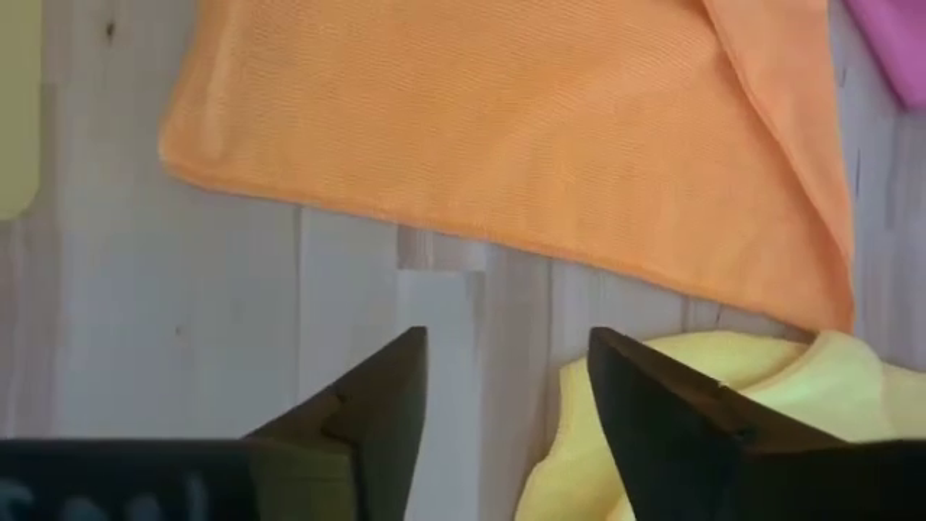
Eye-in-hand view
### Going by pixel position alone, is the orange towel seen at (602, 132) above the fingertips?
Yep.

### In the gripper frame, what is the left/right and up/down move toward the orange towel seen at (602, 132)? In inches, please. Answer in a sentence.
Move the gripper 2.4 inches to the right and 1.3 inches up.

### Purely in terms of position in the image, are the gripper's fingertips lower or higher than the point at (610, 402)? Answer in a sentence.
In the image, the gripper's fingertips appear higher than the point at (610, 402).

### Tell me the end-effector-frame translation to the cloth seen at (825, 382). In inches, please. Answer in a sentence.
In the end effector's own frame, reaching the cloth seen at (825, 382) takes a move of 7.5 inches to the right, 3.9 inches down and 4.9 inches forward.

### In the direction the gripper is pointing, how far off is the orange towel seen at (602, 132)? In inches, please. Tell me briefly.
Close to 6.2 inches.

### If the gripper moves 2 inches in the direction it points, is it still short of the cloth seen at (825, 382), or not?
Yep

